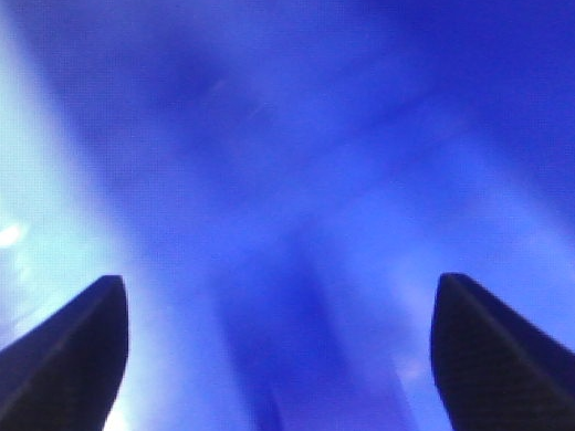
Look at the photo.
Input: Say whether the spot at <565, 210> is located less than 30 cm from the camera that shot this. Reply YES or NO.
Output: YES
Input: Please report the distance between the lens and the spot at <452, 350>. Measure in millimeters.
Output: 107 mm.
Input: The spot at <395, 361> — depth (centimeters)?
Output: 25.1 cm, roughly.
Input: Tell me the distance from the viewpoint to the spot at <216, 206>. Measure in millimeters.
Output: The depth is 264 mm.
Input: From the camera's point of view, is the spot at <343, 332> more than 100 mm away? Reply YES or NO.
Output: YES
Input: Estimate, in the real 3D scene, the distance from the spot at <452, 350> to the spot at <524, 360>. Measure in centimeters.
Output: The distance is about 2.7 cm.
